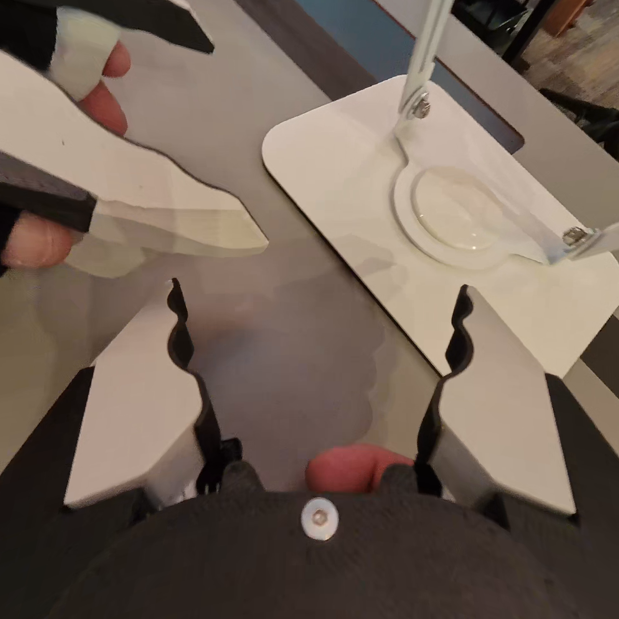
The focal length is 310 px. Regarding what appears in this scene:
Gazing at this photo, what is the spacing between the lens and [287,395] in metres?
0.149

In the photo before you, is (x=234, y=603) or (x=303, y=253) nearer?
(x=234, y=603)

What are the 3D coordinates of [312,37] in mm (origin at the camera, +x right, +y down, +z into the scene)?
(3, -214, 241)

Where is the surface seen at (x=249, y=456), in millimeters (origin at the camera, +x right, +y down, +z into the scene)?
(-26, 65, 138)

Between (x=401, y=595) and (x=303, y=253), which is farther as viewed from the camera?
(x=303, y=253)

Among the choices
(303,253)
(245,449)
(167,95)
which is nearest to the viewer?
(245,449)

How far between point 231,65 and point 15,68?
185 mm

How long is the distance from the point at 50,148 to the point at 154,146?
0.130m

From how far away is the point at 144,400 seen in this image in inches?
2.96

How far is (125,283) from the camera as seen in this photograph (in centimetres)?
15.5

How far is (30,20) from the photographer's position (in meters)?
0.108

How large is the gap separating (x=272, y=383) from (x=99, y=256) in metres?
0.087

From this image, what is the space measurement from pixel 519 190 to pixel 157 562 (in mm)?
271

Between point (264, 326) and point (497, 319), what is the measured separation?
0.103m

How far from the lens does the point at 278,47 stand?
0.755 feet

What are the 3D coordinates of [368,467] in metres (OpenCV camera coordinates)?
(0.022, 0.058, 0.113)

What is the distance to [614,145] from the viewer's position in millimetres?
1198

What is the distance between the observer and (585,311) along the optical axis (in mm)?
190

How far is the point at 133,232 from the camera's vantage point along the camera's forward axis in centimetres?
8.6

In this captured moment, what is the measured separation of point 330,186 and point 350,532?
18.0cm

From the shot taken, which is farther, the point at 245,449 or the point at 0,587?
the point at 245,449

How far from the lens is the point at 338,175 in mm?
194

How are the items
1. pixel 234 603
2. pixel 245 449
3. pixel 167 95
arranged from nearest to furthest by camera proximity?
pixel 234 603
pixel 245 449
pixel 167 95
